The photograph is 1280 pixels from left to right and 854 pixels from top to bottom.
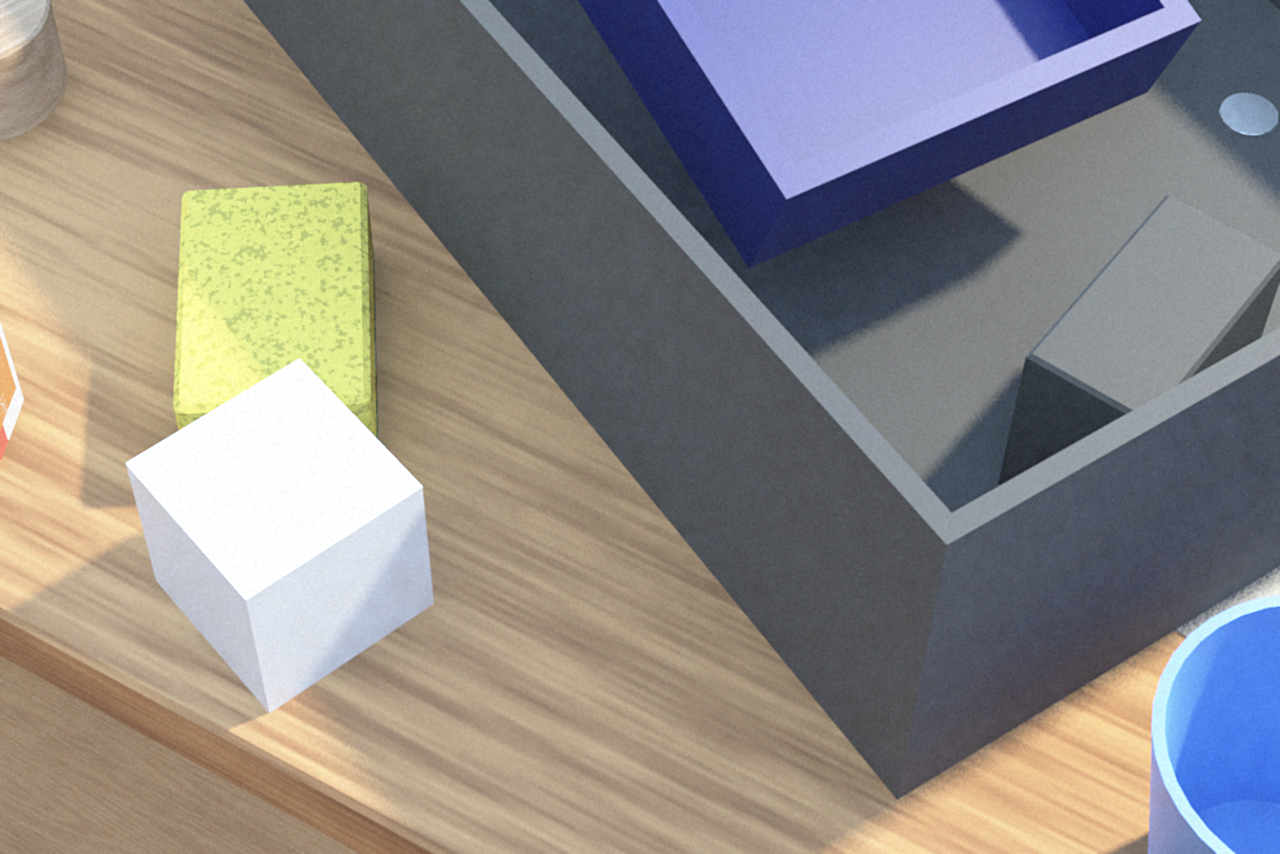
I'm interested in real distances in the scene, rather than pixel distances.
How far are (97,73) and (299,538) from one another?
0.251 meters

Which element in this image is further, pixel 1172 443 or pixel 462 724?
pixel 462 724

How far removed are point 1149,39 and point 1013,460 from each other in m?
0.126

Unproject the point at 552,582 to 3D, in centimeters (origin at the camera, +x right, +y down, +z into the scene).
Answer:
(-2.5, 4.4, 70.0)

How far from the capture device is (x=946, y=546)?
1.849ft

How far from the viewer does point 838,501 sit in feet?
1.982

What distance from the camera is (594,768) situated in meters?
0.664

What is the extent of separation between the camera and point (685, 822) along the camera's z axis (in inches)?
25.76

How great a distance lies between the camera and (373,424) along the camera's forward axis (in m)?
0.710

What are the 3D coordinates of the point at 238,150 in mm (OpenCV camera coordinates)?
(-131, -90, 801)

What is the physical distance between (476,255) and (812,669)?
0.175 m

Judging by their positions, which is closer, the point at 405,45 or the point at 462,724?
the point at 462,724

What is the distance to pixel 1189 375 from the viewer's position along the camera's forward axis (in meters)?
0.667

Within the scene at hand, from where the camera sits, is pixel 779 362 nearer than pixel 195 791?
Yes

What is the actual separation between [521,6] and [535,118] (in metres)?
0.187

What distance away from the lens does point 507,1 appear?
0.840 metres

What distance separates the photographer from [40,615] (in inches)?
27.22
